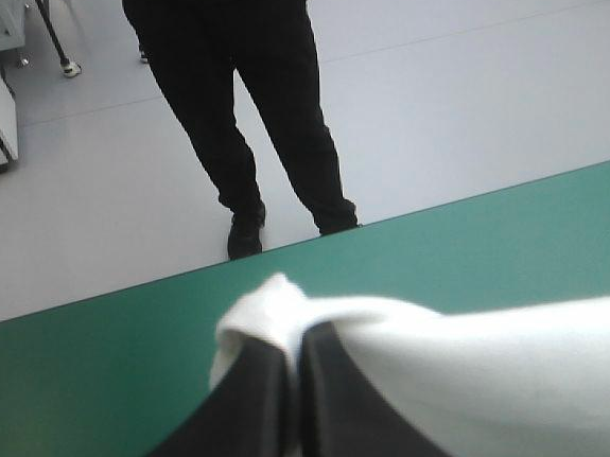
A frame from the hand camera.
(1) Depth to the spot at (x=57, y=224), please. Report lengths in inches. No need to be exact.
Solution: Depth: 73 inches.
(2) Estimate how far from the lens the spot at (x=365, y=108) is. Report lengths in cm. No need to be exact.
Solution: It's about 214 centimeters away.
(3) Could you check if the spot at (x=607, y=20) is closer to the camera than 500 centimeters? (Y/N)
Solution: Y
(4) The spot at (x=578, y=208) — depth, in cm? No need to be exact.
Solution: Roughly 71 centimeters from the viewpoint.
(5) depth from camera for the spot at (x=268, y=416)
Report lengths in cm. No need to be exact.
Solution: Close to 8 centimeters.
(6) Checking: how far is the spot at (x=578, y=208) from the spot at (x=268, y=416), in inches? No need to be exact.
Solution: Straight line: 29 inches.
